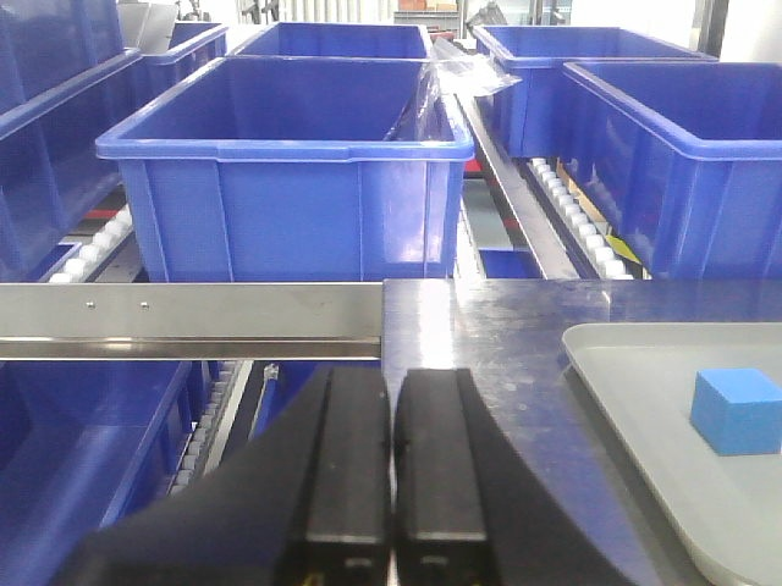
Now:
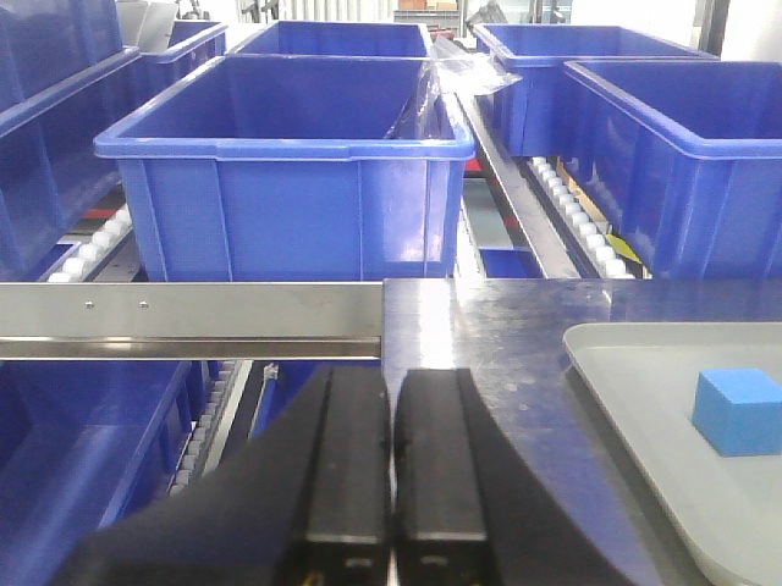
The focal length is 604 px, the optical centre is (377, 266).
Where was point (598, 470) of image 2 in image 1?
[596, 469]
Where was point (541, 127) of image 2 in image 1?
[541, 128]
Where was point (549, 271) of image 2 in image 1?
[548, 272]
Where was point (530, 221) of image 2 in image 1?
[530, 222]
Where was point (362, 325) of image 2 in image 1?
[362, 325]
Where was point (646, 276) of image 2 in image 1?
[646, 277]
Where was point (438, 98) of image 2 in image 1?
[437, 99]
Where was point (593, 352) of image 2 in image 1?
[592, 352]
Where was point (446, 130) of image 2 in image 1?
[446, 131]
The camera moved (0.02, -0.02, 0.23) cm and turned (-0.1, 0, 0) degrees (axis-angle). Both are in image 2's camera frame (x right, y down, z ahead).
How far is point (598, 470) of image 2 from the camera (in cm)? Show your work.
Match in image 1: (596, 469)
Lens distortion: small
Without the rotation = (596, 469) rotated by (0.1, 0, 0) degrees = (596, 468)
Shift in x = 596 − 598 = -2 px, too small to triangulate
Depth ≈ 33.3 cm
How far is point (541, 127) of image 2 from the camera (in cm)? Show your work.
Match in image 1: (541, 128)
Lens distortion: small
Without the rotation = (541, 128) rotated by (0.1, 0, 0) degrees = (541, 127)
Shift in x = 541 − 541 = 0 px, too small to triangulate
Depth ≈ 102.6 cm
